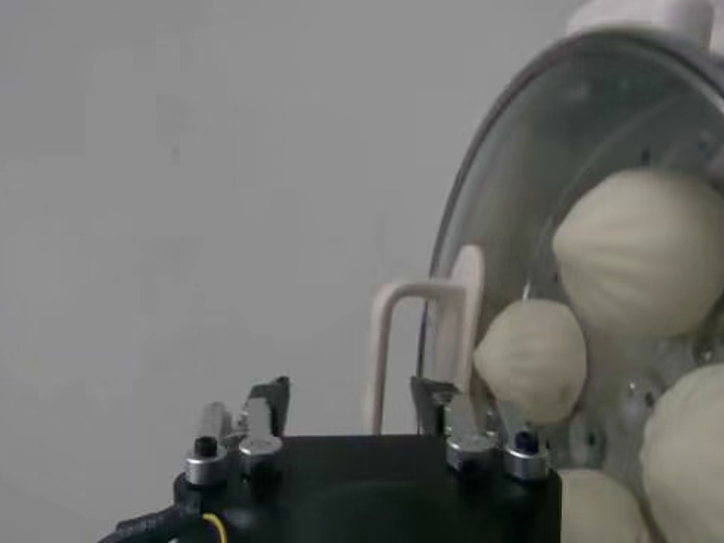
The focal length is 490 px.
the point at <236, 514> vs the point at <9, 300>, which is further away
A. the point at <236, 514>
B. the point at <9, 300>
B
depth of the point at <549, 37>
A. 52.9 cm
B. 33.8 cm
A
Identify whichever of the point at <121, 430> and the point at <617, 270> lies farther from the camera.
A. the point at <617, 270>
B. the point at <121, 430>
B
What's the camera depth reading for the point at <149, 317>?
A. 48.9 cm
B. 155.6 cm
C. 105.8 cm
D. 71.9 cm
A
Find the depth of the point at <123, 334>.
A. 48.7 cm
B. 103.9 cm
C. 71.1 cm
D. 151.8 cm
A
